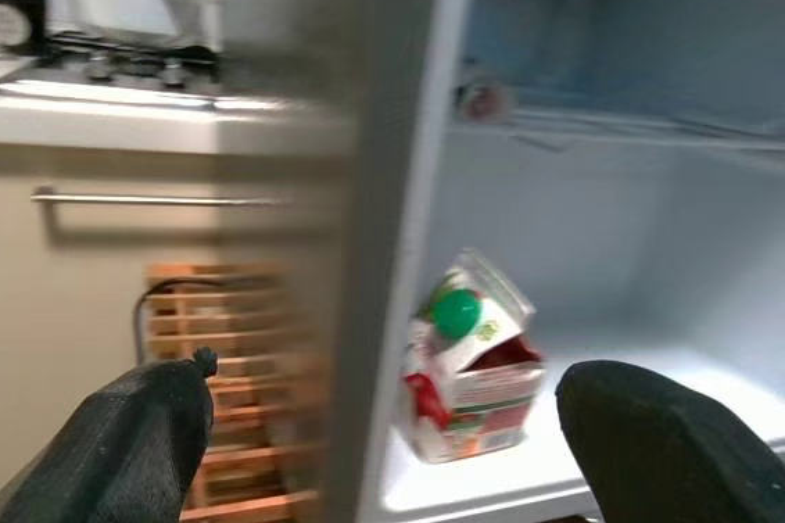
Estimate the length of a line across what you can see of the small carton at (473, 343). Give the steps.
Real size ≈ 12.9 cm
Edges: (473, 251), (473, 455)
Size in pixels = 455 − 251 = 204 px
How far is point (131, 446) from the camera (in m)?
0.069
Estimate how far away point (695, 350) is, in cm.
48.4
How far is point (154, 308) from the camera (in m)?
0.584
